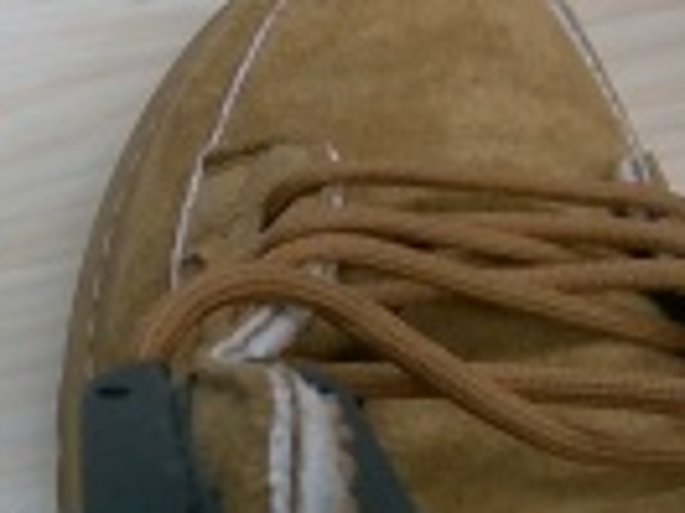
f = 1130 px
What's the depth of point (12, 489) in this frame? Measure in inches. The estimated depth of point (12, 489) from the camera is 8.4 in.
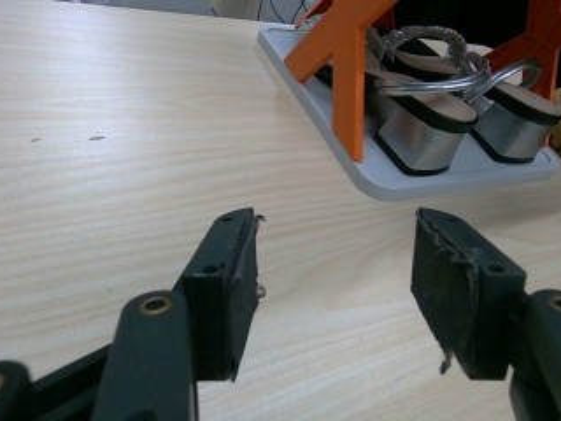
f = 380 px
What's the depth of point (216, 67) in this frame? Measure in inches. The estimated depth of point (216, 67) from the camera is 13.7 in.
